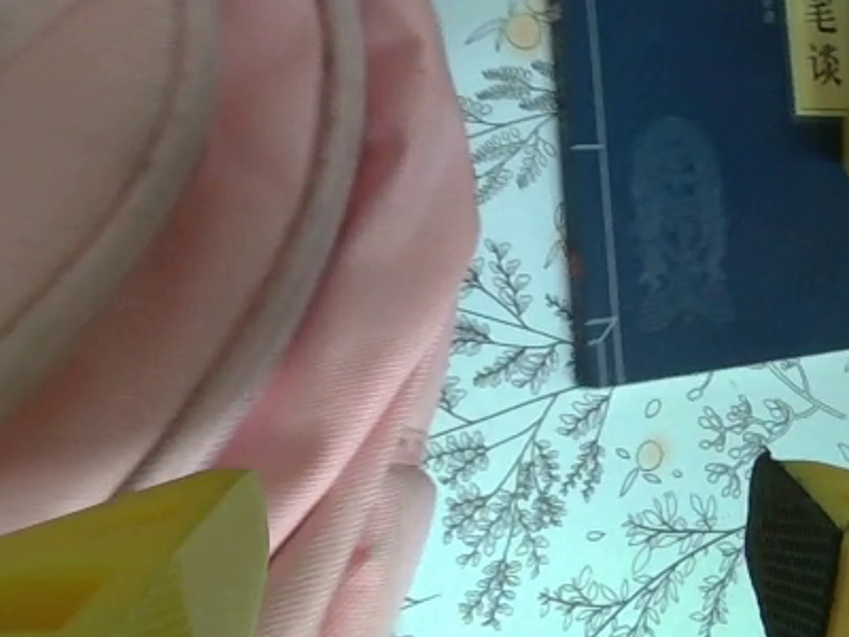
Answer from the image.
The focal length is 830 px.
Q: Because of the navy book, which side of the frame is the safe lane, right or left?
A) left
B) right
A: A
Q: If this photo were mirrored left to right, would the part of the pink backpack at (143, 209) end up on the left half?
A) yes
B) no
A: B
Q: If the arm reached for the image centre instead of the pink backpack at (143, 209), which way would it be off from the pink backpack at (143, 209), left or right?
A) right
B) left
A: A
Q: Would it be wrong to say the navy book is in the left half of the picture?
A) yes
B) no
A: A
